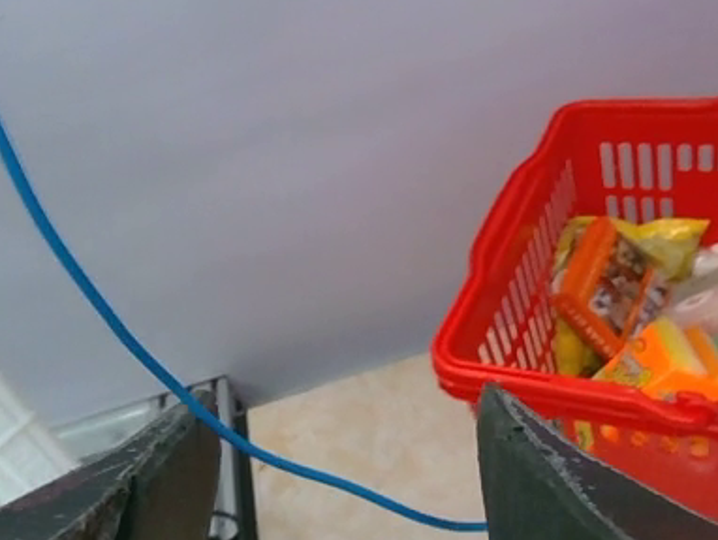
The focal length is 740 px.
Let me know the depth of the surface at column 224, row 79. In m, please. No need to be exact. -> Around 0.63 meters
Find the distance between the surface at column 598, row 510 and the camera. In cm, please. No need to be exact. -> Around 9 centimeters
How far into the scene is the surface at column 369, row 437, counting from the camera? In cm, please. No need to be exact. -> Around 70 centimeters
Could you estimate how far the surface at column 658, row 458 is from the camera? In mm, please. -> Around 401 millimeters
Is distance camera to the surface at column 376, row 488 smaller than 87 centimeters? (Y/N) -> Y
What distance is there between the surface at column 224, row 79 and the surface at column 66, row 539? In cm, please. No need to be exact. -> Around 59 centimeters
